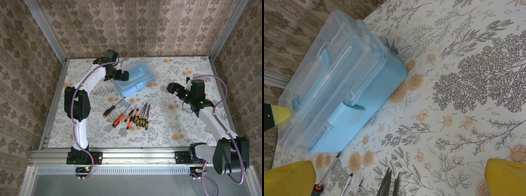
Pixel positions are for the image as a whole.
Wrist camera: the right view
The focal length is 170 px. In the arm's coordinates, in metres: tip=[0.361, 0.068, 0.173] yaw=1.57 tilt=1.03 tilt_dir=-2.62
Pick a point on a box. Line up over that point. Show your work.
Box: pixel (340, 81)
Spot straight below the gripper: (483, 170)
Error right in the image ≈ -0.158 m
Error up in the image ≈ 0.136 m
Image right, in the arm's axes = (cos(yaw), sin(yaw)) = (cos(1.57), sin(1.57)) = (0.001, 1.000)
Image up, in the arm's axes = (-sin(yaw), cos(yaw)) = (-1.000, 0.001)
Move = error right * image right + error up * image up = -0.158 * (0.001, 1.000) + 0.136 * (-1.000, 0.001) = (-0.136, -0.158) m
Target = tip + move = (0.361, 0.068) + (-0.136, -0.158) = (0.225, -0.090) m
Length of the move = sqrt((-0.136)^2 + (-0.158)^2) = 0.208 m
Already lined up (within 0.02 m)? 0.208 >= 0.02, so no
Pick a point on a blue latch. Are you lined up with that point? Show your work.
Blue latch: pixel (344, 112)
Spot straight below the gripper: (483, 170)
Error right in the image ≈ -0.183 m
Error up in the image ≈ 0.097 m
Image right, in the arm's axes = (cos(yaw), sin(yaw)) = (cos(1.57), sin(1.57)) = (0.001, 1.000)
Image up, in the arm's axes = (-sin(yaw), cos(yaw)) = (-1.000, 0.001)
Move = error right * image right + error up * image up = -0.183 * (0.001, 1.000) + 0.097 * (-1.000, 0.001) = (-0.097, -0.183) m
Target = tip + move = (0.361, 0.068) + (-0.097, -0.183) = (0.264, -0.115) m
Length of the move = sqrt((-0.097)^2 + (-0.183)^2) = 0.207 m
Lined up (within 0.02 m)? 0.207 >= 0.02, so no
